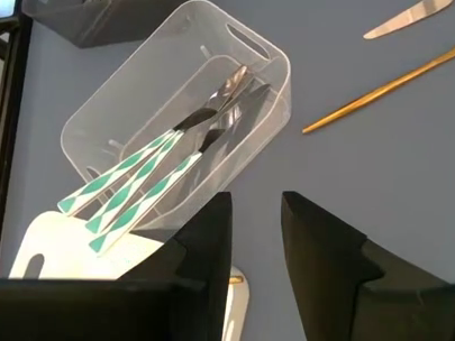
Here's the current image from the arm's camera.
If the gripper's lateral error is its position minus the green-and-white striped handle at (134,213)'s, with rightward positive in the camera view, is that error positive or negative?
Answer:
positive
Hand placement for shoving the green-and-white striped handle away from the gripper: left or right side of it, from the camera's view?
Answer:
right
